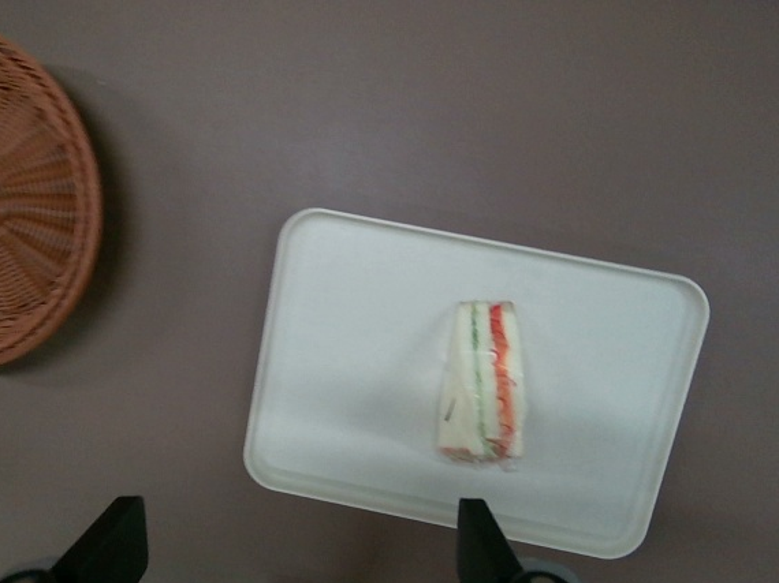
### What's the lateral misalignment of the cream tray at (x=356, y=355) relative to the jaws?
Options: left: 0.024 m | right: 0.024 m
right: 0.024 m

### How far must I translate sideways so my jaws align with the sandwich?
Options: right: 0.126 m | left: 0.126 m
right: 0.126 m

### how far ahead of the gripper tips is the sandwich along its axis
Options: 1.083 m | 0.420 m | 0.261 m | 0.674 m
0.261 m

